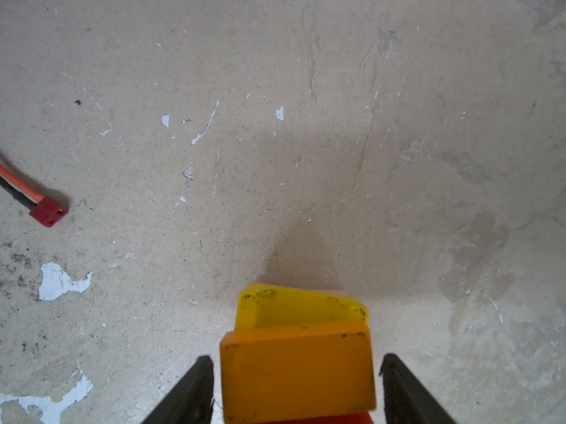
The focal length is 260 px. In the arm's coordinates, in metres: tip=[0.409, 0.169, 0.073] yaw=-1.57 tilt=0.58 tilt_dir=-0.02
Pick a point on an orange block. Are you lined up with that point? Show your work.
Orange block: pixel (295, 377)
Going straight down, the gripper lands at: (293, 370)
Error right in the picture ~ 0.001 m
Error up in the picture ~ -0.003 m
Picture right, in the arm's axes = (cos(yaw), sin(yaw)) = (cos(-1.57), sin(-1.57)) = (0.001, -1.000)
Picture up, in the arm's axes = (-sin(yaw), cos(yaw)) = (1.000, 0.001)
Move = error right * picture right + error up * picture up = 0.001 * (0.001, -1.000) + (-0.003) * (1.000, 0.001) = (-0.003, -0.001) m
New position = tip + move = (0.409, 0.169) + (-0.003, -0.001) = (0.406, 0.168) m
Length of the move = sqrt((-0.003)**2 + (-0.001)**2) = 0.003 m
Lined up (within 0.02 m)? 0.003 < 0.02, so yes
